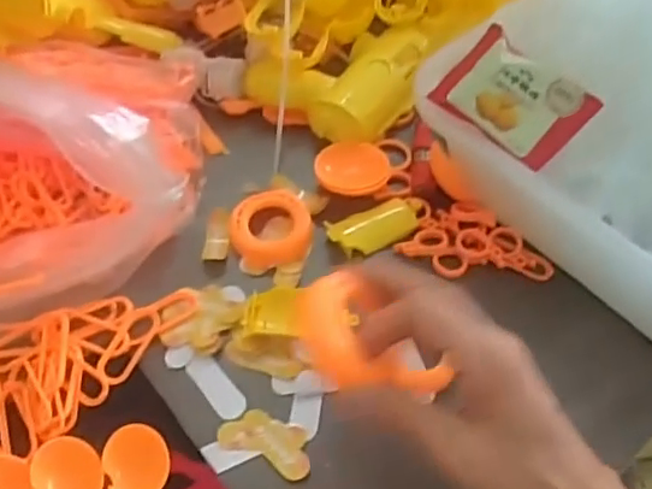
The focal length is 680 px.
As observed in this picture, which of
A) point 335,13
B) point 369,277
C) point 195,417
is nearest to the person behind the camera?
point 369,277

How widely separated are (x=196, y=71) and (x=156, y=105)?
0.05 m

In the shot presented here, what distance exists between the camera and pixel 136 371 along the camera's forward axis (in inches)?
16.74

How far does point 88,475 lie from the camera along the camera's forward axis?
0.37 metres

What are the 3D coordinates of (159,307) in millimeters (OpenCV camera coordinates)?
(-110, 42, 450)

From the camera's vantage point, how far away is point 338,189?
19.59 inches

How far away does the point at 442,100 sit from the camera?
44.6 centimetres

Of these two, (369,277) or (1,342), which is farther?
(1,342)

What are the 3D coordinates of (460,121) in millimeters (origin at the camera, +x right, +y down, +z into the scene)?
(86, -79, 441)

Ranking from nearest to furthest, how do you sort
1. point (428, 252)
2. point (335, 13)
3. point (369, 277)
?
point (369, 277) → point (428, 252) → point (335, 13)

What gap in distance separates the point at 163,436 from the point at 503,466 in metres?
0.20

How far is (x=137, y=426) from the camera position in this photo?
0.39 m

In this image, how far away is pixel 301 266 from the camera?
47.8cm

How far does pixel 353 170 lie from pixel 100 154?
0.650ft

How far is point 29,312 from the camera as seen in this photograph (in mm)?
440

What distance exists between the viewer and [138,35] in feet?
1.87

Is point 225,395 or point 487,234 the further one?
point 487,234

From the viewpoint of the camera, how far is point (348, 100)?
0.54 metres

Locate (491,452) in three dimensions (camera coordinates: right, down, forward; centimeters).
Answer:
(6.6, 8.3, 27.5)

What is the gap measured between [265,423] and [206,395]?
0.132 feet

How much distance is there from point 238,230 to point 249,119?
0.416 feet

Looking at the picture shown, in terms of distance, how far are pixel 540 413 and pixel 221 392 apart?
0.21 meters

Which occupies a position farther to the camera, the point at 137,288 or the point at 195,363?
the point at 137,288
